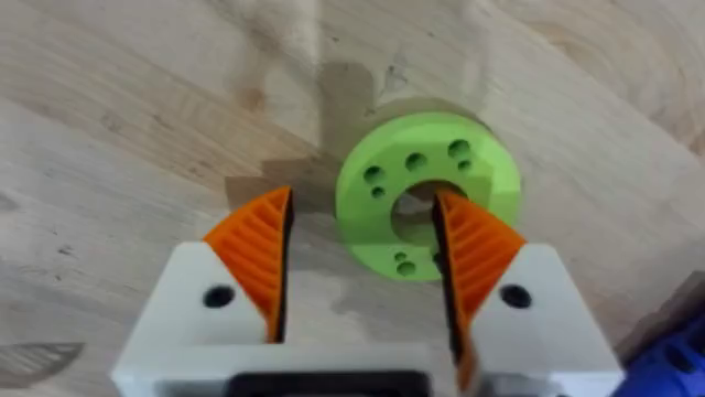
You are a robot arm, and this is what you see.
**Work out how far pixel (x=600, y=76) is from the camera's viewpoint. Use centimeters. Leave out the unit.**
18.4

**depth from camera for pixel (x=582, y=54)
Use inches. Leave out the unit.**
7.0

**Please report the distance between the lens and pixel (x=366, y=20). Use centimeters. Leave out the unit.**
16.5

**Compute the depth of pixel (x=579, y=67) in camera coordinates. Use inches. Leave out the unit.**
7.1

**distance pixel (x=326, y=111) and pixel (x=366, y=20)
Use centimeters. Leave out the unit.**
4.2

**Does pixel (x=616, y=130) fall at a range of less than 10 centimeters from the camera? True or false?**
False

